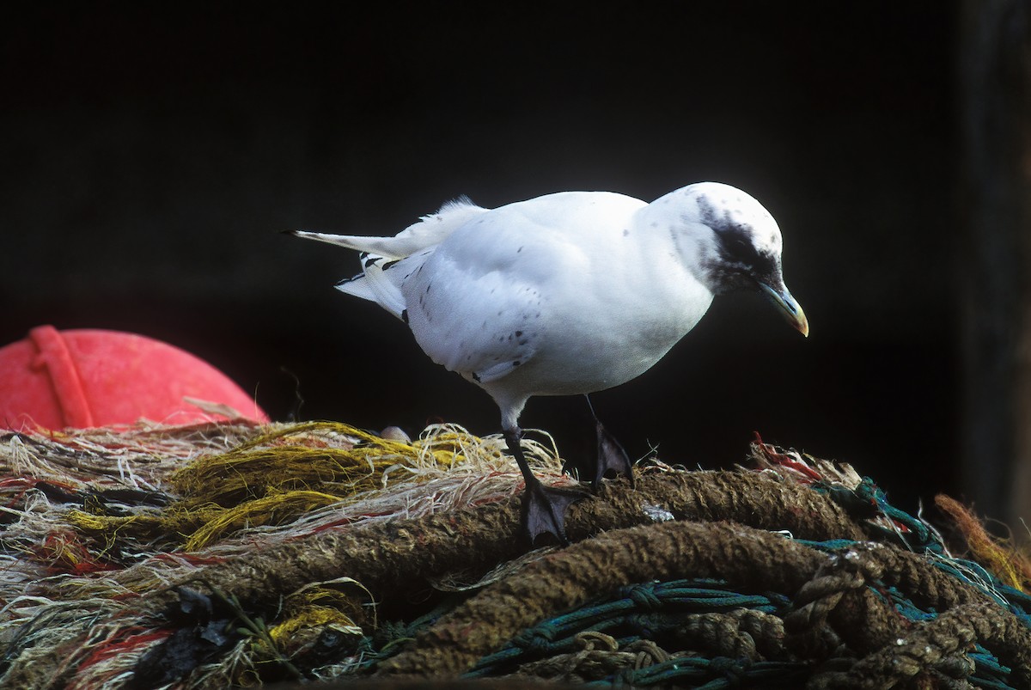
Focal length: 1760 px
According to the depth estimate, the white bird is 122 cm from the camera.
